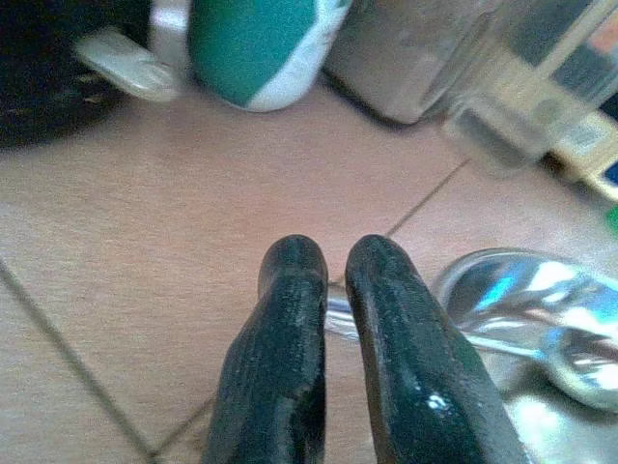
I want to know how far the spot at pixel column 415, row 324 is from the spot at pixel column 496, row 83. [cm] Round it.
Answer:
30 cm
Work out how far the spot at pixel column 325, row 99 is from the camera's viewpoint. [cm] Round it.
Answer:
27 cm
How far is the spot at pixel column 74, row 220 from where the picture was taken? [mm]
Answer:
147 mm
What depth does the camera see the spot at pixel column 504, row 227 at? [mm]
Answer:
272 mm
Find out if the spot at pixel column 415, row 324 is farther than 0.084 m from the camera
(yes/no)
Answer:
no
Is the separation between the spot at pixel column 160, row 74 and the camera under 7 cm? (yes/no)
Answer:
no
